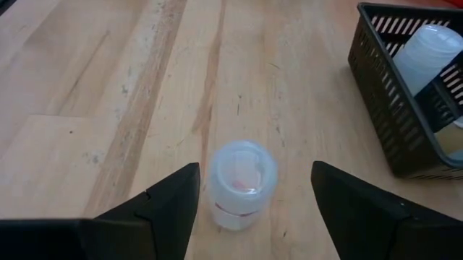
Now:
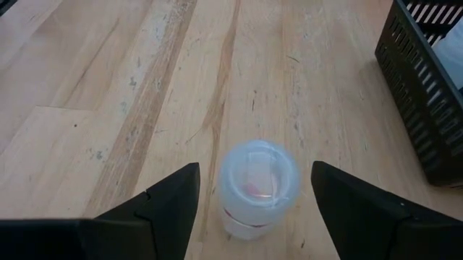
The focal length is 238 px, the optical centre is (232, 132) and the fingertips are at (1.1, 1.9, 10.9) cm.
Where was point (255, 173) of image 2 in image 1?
[241, 170]
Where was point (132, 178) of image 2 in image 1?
[128, 179]
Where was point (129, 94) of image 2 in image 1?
[122, 102]
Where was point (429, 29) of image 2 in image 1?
[392, 40]
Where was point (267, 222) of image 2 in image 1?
[252, 211]
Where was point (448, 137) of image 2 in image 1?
[406, 134]
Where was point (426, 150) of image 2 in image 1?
[390, 146]
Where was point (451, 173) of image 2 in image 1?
[409, 166]
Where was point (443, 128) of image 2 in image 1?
[402, 127]
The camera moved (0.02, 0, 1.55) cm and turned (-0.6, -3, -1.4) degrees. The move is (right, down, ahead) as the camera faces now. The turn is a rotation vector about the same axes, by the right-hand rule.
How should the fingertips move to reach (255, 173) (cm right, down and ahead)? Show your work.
Same point in image 1: (241, 170)
Lens distortion: small
Without the rotation = (241, 170) rotated by (0.6, 3, 1.4) degrees = (253, 168)
Shift in y = 168 - 173 = -5 px, too small to triangulate
Depth by eye ≈ 9.3 cm
Right of the camera = (x - centre x) × depth / focal length = (255 - 232) × 9.3 / 238 = 0.9 cm
Down from the camera = (y - centre y) × depth / focal length = (173 - 132) × 9.3 / 238 = 1.6 cm
Offset = (right, down, depth) - fingertips = (0.9, 1.6, 9.3) - (1.1, 1.9, 10.9) = (-0.2, -0.3, -1.6) cm
Between the fingers? yes
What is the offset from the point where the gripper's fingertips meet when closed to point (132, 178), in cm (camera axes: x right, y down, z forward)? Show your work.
Same point in image 1: (128, 179)
Lens distortion: small
Without the rotation = (128, 179) rotated by (0.6, 3, 1.4) degrees = (142, 173)
Shift in x = 142 - 132 = 10 px
Pixels from centre = 142 - 232 = -90 px
Depth = (focal length × move right - pixels from centre × move ahead) / shift = (238 × 0.02 - (-90) × 1.55) / 10 = (4.76 - (-139.5)) / 10 = 144.26 / 10 = 14.4 cm
Right of the camera = (x - centre x) × depth / focal length = (132 - 232) × 14.4 / 238 = -6.1 cm
Down from the camera = (y - centre y) × depth / focal length = (178 - 132) × 14.4 / 238 = 2.8 cm
Offset = (right, down, depth) - fingertips = (-6.1, 2.8, 14.4) - (1.1, 1.9, 10.9) = (-7.2, 0.9, 3.5) cm
Between the fingers? no
